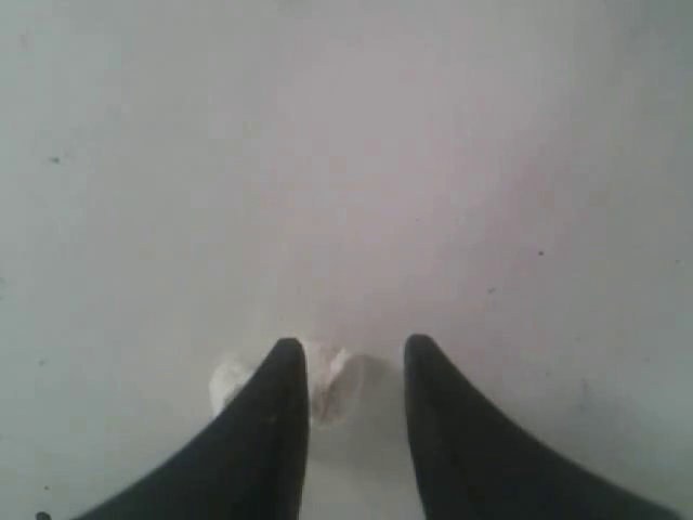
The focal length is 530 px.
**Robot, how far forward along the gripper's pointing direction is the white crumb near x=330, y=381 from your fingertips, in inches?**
0.7

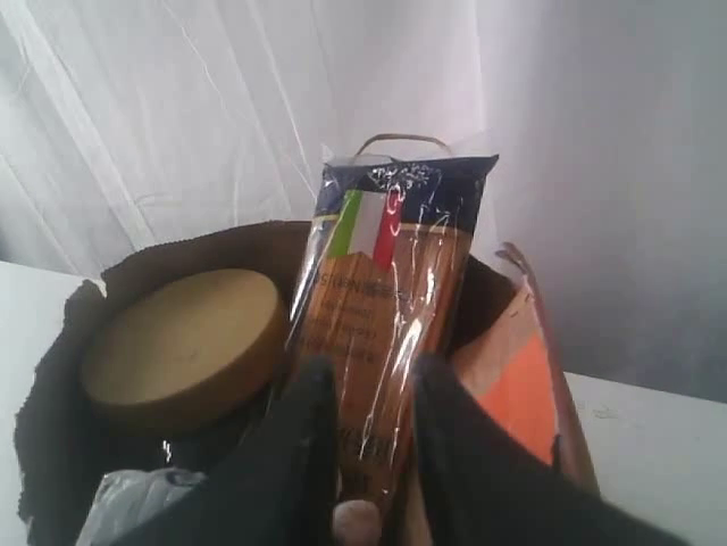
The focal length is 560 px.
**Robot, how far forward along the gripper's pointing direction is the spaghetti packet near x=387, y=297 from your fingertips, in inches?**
4.7

